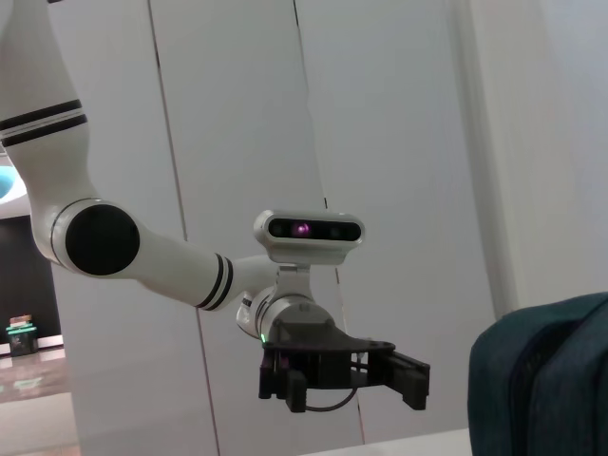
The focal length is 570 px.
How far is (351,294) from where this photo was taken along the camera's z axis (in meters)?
1.525

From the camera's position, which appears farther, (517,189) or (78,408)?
(78,408)

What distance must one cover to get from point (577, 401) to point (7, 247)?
4.016 metres

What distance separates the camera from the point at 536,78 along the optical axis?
3.585 ft

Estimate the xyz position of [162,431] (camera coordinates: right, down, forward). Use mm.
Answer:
(-398, 544, 1566)

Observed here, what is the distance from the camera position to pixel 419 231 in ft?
4.843

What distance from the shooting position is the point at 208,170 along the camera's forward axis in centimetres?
158.4

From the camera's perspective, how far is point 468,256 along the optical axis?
57.31 inches

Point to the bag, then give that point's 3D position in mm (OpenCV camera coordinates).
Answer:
(546, 381), at (139, 89, 341)

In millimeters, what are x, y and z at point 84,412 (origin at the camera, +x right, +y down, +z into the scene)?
(-611, 493, 1569)

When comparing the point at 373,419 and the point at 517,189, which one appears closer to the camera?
the point at 517,189

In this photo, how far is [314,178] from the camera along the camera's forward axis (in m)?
1.555

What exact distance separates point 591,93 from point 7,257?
3737mm

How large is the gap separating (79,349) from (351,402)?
74.9 centimetres

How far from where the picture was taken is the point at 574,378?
12.75 inches

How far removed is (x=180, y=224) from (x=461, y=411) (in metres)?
0.890

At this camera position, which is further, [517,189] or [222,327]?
[222,327]

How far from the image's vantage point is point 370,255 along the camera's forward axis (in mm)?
1508
